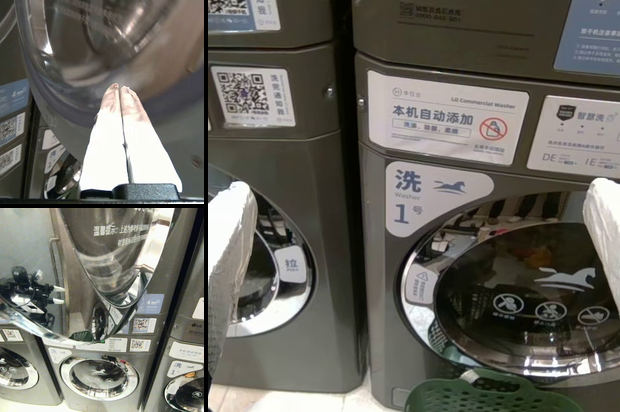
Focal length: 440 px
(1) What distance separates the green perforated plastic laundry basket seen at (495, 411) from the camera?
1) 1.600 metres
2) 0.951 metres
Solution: 2) 0.951 metres
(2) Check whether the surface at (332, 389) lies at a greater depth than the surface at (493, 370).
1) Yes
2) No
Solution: 1) Yes
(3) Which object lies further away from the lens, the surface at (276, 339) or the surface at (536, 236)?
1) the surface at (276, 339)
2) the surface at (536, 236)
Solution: 1) the surface at (276, 339)
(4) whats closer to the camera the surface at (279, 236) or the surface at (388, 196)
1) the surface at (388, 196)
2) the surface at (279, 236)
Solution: 1) the surface at (388, 196)
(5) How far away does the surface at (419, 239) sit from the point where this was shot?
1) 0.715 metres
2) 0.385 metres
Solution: 1) 0.715 metres
